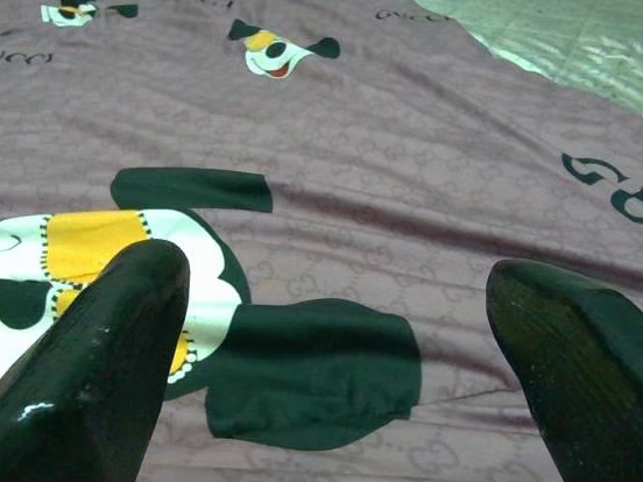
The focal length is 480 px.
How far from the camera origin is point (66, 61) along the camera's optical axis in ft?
1.707

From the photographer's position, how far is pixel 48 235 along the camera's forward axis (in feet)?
0.941

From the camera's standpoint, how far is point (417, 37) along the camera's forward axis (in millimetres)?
574

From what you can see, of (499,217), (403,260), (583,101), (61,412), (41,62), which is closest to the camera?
(61,412)

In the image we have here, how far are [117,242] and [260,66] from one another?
0.303 m

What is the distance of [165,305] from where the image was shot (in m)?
0.083

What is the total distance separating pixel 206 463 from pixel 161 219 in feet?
0.540

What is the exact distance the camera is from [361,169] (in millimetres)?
350

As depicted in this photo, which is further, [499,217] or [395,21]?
[395,21]

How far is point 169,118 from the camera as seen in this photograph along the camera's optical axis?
418 millimetres

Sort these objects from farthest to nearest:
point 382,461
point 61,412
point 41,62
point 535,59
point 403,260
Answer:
1. point 535,59
2. point 41,62
3. point 403,260
4. point 382,461
5. point 61,412

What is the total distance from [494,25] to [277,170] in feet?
1.762

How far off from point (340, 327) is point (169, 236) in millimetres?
124

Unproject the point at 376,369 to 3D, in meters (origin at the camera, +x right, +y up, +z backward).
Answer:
(0.025, -0.060, -0.221)

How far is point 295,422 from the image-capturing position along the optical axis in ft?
0.673

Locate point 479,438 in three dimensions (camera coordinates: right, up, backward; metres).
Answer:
(0.062, -0.078, -0.188)

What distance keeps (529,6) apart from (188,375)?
0.841 meters

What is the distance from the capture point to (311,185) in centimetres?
32.8

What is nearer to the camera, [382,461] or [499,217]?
[382,461]

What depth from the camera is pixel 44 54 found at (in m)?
0.539

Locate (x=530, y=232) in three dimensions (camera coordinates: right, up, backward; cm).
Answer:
(13.1, 0.5, -30.1)

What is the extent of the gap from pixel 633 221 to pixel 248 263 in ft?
0.821

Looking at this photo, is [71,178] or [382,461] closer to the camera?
[382,461]
